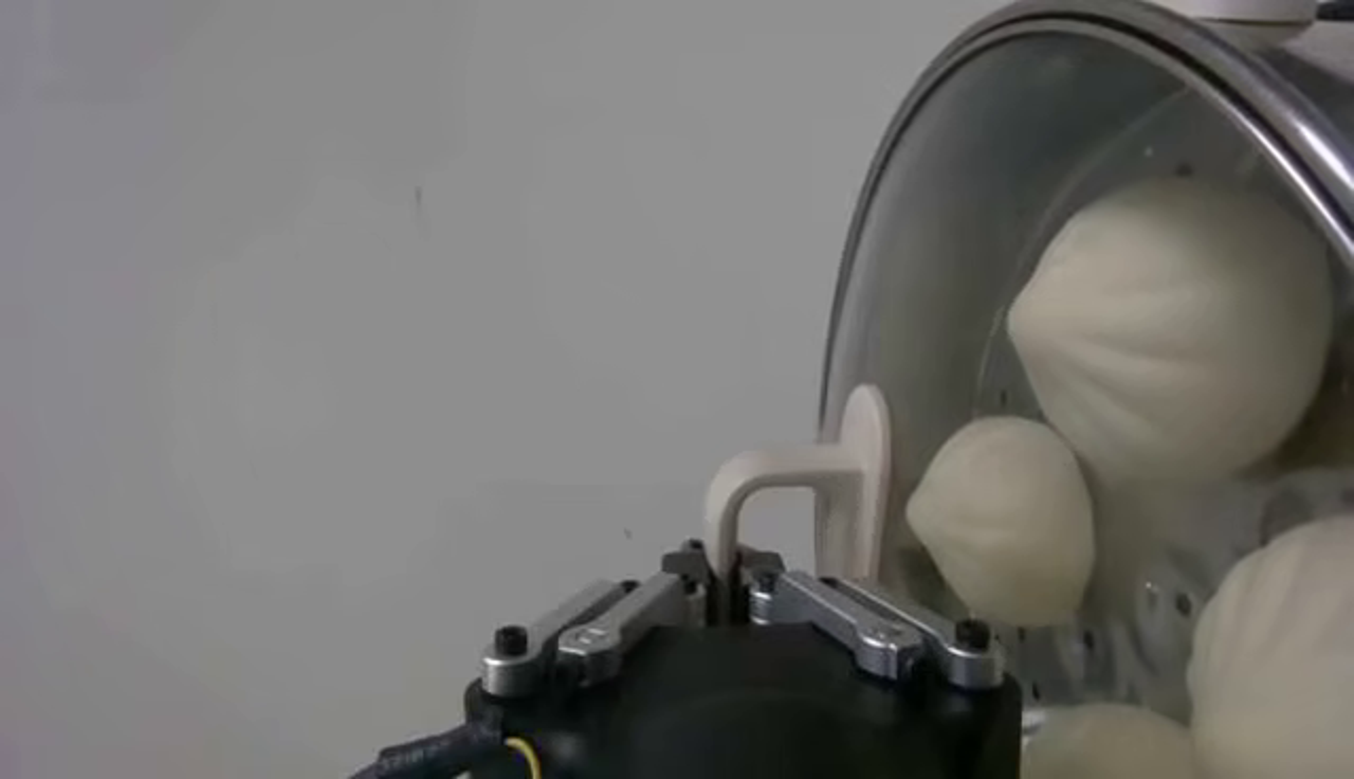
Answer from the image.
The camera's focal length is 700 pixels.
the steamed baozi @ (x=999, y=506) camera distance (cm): 24.5
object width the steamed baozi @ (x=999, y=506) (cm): 5.9
